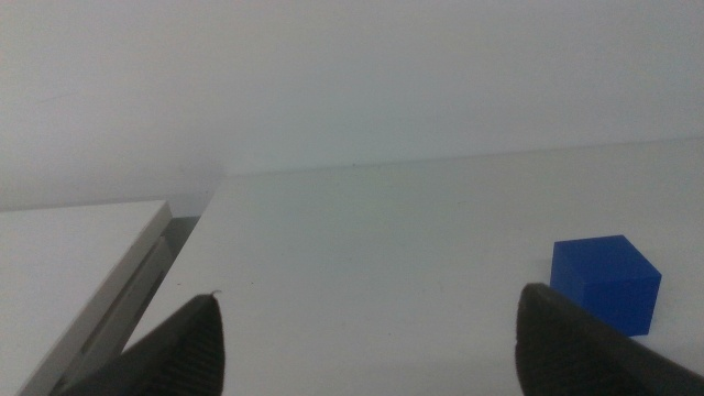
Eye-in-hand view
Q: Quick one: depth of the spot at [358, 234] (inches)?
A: 19.3
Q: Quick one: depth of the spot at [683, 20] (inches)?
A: 21.7
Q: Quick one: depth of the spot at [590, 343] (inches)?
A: 3.4
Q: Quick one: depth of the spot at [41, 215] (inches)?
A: 23.6
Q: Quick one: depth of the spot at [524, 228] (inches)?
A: 18.7
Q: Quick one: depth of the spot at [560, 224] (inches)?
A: 18.6
